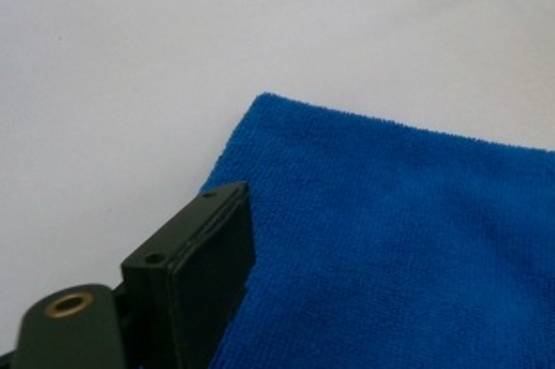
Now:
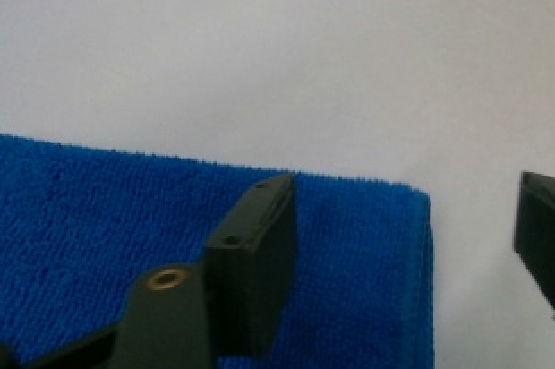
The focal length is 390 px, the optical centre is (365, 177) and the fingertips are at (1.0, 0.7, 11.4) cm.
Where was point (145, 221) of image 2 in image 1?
[371, 160]
